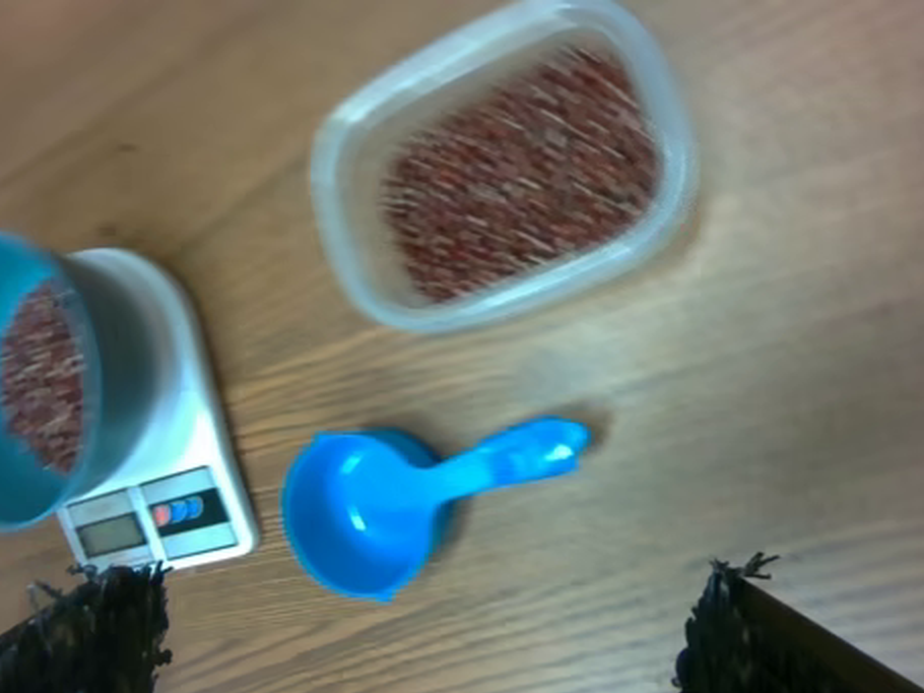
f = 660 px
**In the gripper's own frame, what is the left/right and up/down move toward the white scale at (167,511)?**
0.178 metres to the left, 0.197 metres down

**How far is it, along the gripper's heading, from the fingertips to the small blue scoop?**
around 0.237 metres

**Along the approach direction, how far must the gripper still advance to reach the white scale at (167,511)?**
around 0.280 metres

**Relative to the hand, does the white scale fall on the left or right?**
left

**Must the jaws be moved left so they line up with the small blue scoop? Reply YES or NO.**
YES

